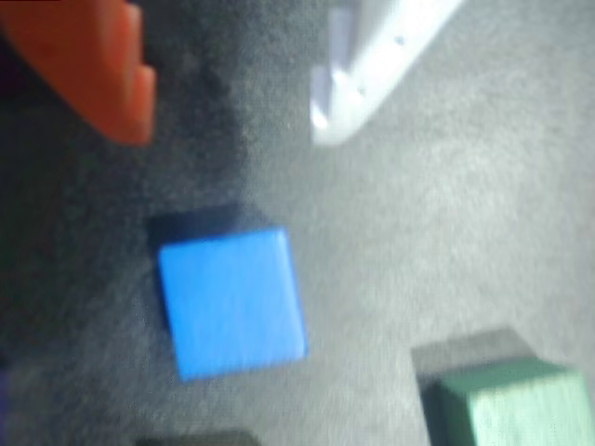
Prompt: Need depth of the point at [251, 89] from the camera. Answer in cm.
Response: 12

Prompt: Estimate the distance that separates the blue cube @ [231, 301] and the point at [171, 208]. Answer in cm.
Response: 3

